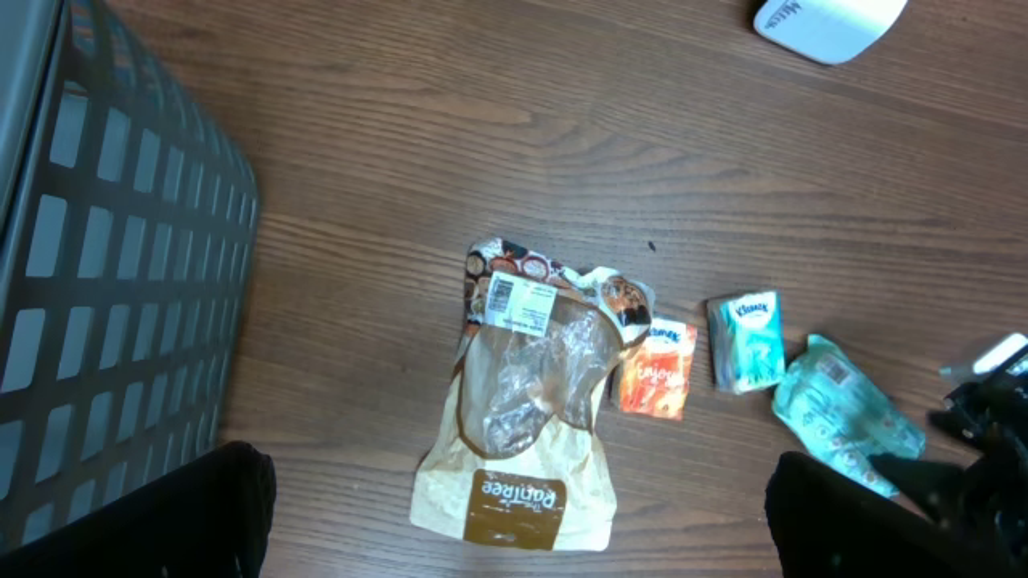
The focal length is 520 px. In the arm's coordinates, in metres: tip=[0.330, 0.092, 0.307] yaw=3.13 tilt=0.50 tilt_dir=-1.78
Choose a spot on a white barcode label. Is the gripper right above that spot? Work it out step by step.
White barcode label: pixel (519, 302)
Where the gripper would land: (472, 349)
Error right in the image ≈ 0.033 m
Error up in the image ≈ 0.035 m
Image right, in the arm's axes = (cos(yaw), sin(yaw)) = (cos(3.13), sin(3.13)) = (-1.000, 0.012)
Image up, in the arm's axes = (-sin(yaw), cos(yaw)) = (-0.012, -1.000)
Move = error right × image right + error up × image up = 0.033 × (-1.000, 0.012) + 0.035 × (-0.012, -1.000) = (-0.033, -0.035) m
New position = tip + move = (0.330, 0.092) + (-0.033, -0.035) = (0.297, 0.057) m
Distance to move = √((-0.033)² + (-0.035)²) = 0.048 m
Lined up (within 0.02 m)? 0.048 ≥ 0.02, so no
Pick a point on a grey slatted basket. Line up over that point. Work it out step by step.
Grey slatted basket: pixel (130, 199)
Where the gripper would land: (472, 349)
Error right in the image ≈ -0.143 m
Error up in the image ≈ 0.073 m
Image right, in the arm's axes = (cos(yaw), sin(yaw)) = (cos(3.13), sin(3.13)) = (-1.000, 0.012)
Image up, in the arm's axes = (-sin(yaw), cos(yaw)) = (-0.012, -1.000)
Move = error right × image right + error up × image up = -0.143 × (-1.000, 0.012) + 0.073 × (-0.012, -1.000) = (0.142, -0.075) m
New position = tip + move = (0.330, 0.092) + (0.142, -0.075) = (0.472, 0.017) m
Distance to move = √(0.142² + (-0.075)²) = 0.161 m
Lined up already (within 0.02 m)? 0.161 ≥ 0.02, so no
